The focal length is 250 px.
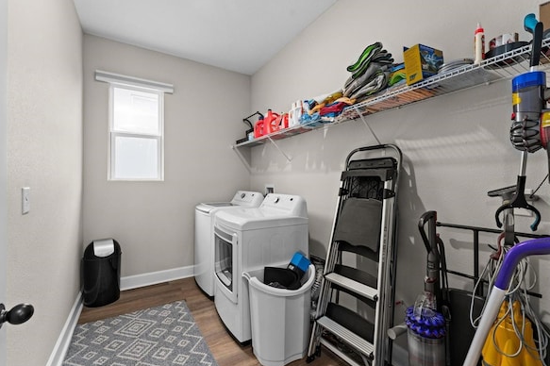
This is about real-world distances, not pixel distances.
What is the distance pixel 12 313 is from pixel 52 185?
1.23 m

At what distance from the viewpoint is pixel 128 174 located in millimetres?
2881

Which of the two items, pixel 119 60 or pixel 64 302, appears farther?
pixel 119 60

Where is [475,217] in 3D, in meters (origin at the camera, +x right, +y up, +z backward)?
(1.04, -0.18, -1.33)

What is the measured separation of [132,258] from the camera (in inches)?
111

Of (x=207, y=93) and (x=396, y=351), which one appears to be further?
(x=207, y=93)

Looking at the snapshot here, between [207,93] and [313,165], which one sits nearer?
[313,165]

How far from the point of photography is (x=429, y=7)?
1525 millimetres

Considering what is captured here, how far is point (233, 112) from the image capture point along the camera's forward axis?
11.4 ft

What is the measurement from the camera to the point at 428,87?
1.33m

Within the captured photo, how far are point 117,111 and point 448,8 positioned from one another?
10.1 ft

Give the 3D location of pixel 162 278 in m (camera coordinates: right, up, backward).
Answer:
(-1.33, -1.13, -2.97)

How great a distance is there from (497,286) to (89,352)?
239 cm

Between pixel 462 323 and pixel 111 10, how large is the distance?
11.2 feet

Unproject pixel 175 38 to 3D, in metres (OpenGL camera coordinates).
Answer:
(-1.06, 1.54, -2.68)

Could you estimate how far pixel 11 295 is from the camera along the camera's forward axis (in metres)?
0.97

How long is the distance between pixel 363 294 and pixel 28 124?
1899mm

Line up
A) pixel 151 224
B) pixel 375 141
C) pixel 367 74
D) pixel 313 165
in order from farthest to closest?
pixel 151 224
pixel 313 165
pixel 375 141
pixel 367 74

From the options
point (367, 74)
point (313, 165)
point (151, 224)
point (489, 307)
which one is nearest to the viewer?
point (489, 307)

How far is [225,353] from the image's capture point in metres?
1.77

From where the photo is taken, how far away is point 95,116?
8.71 feet

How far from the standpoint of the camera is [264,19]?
239cm

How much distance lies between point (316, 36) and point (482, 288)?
228 centimetres
